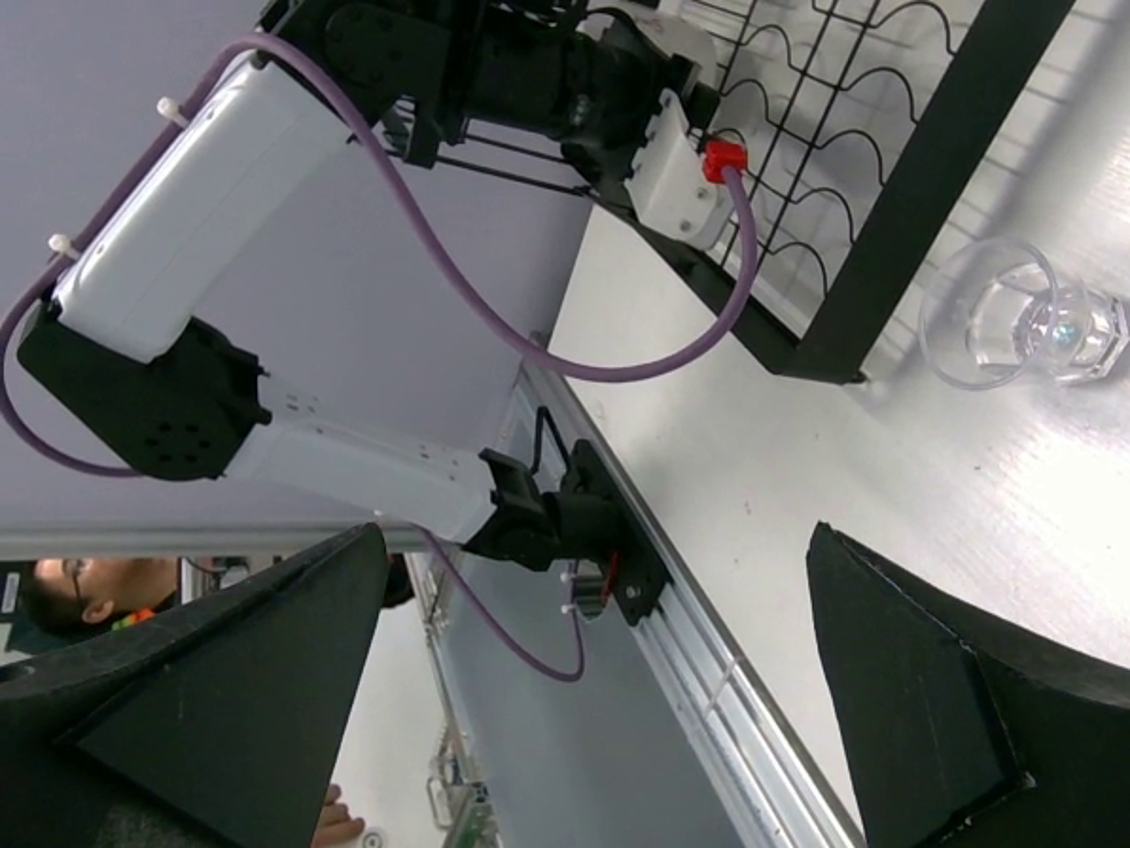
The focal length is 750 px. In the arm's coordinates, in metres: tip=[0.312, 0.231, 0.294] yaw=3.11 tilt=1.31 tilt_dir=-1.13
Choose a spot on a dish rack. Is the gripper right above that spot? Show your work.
Dish rack: pixel (864, 105)
Where the gripper would land: right of the picture
Gap right in the picture ≈ -0.160 m
Gap up in the picture ≈ 0.282 m
Picture right, in the arm's axes = (cos(yaw), sin(yaw)) = (cos(3.11), sin(3.11)) = (-1.000, 0.032)
Picture up, in the arm's axes = (-sin(yaw), cos(yaw)) = (-0.032, -1.000)
Move = gap right × picture right + gap up × picture up = -0.160 × (-1.000, 0.032) + 0.282 × (-0.032, -1.000) = (0.151, -0.287) m
New position = tip + move = (0.312, 0.231) + (0.151, -0.287) = (0.463, -0.056) m
Distance to move = √(0.151² + (-0.287)²) = 0.324 m
Lined up (within 0.02 m)? 0.324 ≥ 0.02, so no
